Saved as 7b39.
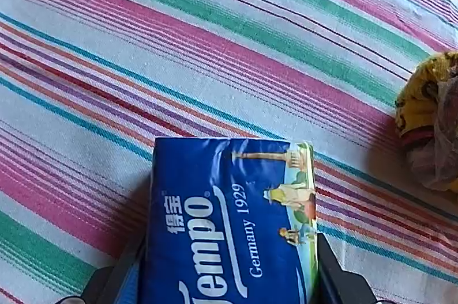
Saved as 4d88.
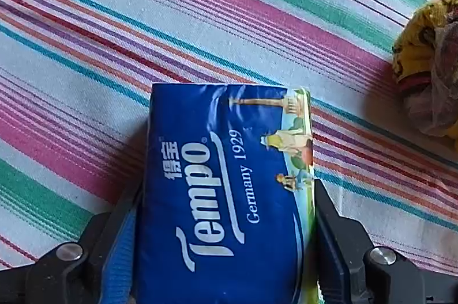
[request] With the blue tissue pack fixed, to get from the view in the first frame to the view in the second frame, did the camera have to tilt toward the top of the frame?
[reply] no
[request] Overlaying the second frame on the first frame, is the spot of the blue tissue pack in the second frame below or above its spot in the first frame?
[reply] above
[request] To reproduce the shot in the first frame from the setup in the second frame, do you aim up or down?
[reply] up
